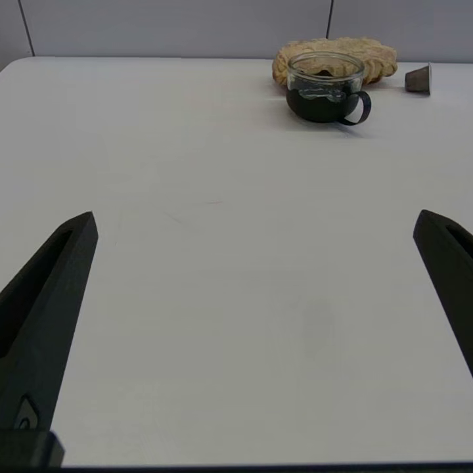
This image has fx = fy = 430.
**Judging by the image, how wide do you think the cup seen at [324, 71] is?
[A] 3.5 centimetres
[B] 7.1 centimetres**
[B] 7.1 centimetres

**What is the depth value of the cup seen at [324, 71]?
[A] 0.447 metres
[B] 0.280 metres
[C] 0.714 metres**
[A] 0.447 metres

